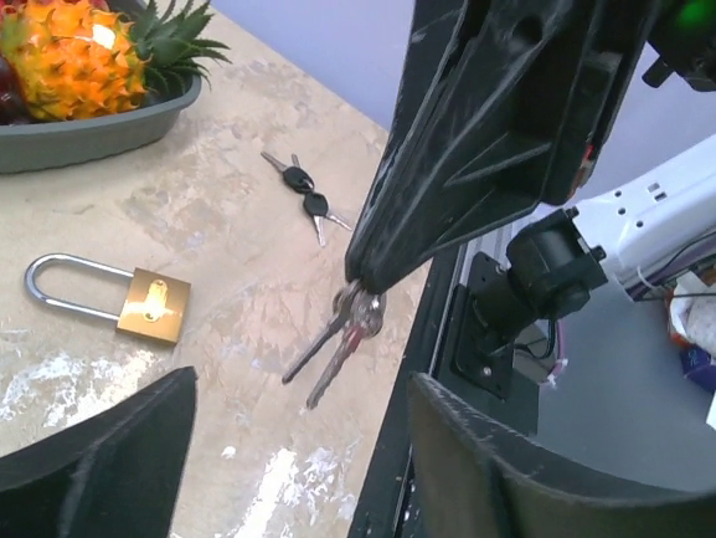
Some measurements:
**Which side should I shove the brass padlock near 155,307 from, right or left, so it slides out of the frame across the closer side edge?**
right

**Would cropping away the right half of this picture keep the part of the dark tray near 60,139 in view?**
yes

